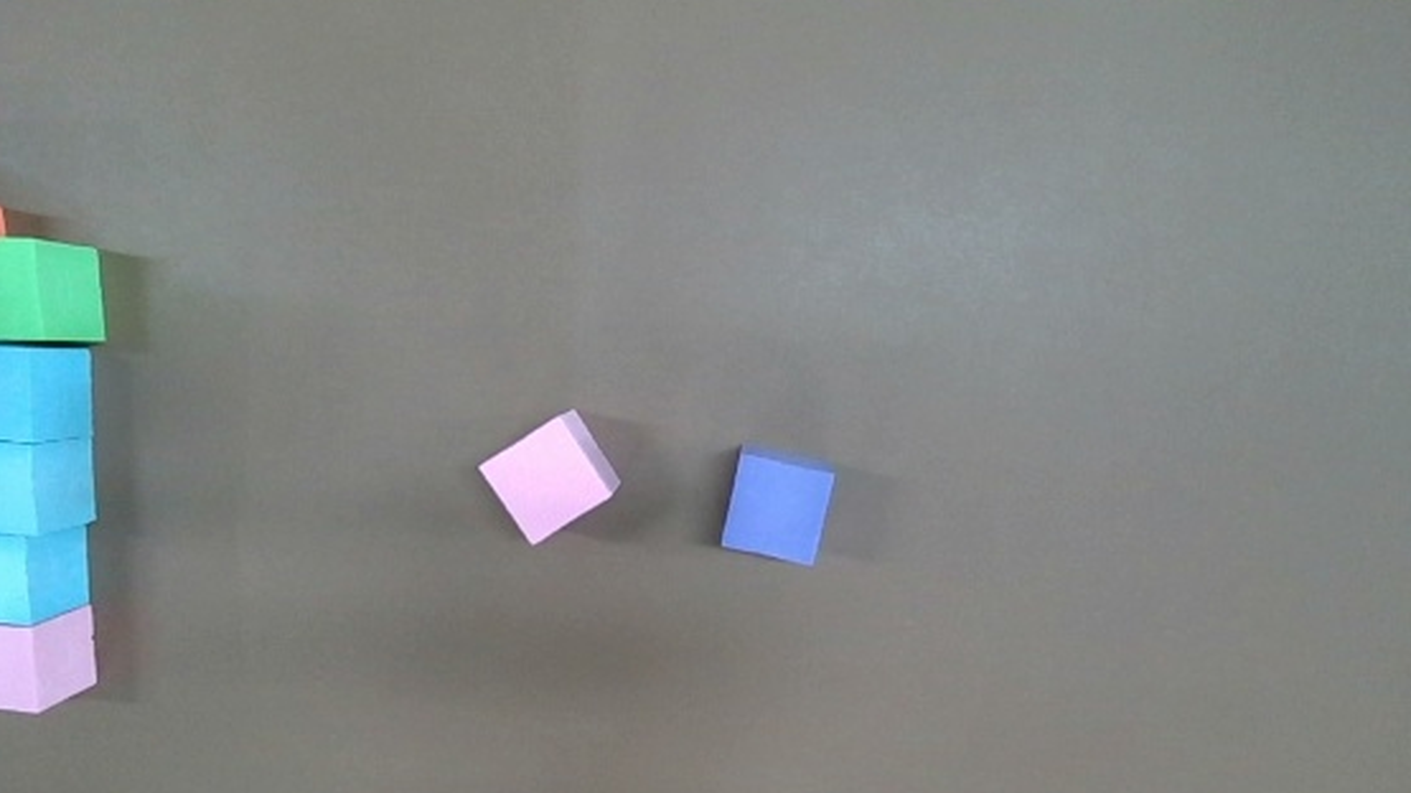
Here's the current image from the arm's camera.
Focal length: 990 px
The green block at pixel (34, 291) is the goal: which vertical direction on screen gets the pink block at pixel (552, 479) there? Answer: up
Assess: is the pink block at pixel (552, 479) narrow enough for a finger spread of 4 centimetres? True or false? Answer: False.
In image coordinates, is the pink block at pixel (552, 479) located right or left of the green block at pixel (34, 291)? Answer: right
